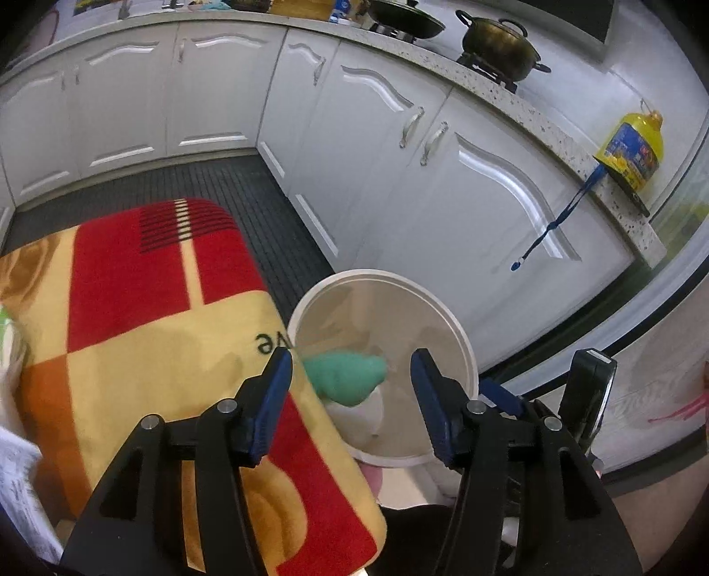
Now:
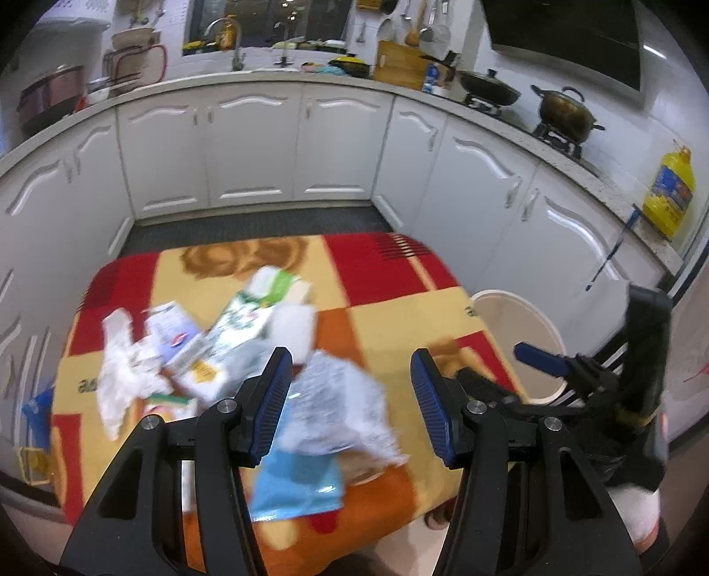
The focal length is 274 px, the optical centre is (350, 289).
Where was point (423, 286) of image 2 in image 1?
[187, 299]
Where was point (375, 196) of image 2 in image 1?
[260, 142]
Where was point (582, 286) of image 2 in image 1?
[507, 262]
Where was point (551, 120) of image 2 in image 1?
[478, 50]
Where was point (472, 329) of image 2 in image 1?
hidden
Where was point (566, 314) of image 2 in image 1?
[481, 294]
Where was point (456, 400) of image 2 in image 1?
on the gripper
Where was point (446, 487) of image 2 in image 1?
out of view
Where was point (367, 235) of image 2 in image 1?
[137, 211]
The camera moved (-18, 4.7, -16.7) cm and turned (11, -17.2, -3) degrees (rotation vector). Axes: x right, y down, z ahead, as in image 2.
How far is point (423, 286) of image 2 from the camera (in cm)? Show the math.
Same point in image 1: (187, 299)
Lens distortion: too large to triangulate
Depth by eye ≈ 38.9 cm
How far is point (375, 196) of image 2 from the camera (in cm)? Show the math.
Same point in image 1: (260, 142)
Lens distortion: too large to triangulate
Depth by eye ≈ 150.2 cm
